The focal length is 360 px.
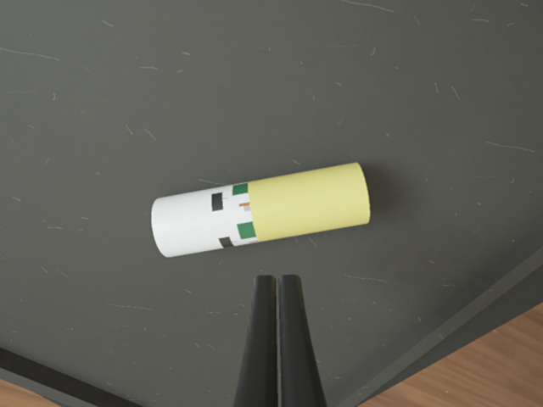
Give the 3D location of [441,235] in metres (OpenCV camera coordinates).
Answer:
(0.068, 0.013, 0.145)

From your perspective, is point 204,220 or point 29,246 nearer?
point 204,220

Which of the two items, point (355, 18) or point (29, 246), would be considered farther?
point (29, 246)

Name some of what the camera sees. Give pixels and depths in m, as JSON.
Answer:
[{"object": "tray", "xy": [248, 115], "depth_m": 0.122}, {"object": "battery", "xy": [261, 210], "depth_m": 0.116}]

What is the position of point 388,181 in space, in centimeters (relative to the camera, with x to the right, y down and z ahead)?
(4.3, -0.8, 13.4)

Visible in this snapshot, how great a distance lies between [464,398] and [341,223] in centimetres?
15.0

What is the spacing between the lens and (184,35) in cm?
11.0

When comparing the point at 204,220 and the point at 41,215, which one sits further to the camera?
the point at 41,215

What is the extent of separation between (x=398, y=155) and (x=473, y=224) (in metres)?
0.045

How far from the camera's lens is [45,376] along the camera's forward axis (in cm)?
16.9

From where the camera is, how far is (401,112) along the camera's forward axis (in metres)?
0.122

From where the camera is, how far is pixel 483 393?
196 mm

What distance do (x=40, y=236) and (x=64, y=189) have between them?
2.4cm

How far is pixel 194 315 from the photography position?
16.1 centimetres

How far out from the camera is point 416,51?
0.374 feet

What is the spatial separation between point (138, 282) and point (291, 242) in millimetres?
66

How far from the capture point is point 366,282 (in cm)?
15.5

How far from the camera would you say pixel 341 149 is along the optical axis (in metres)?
0.128
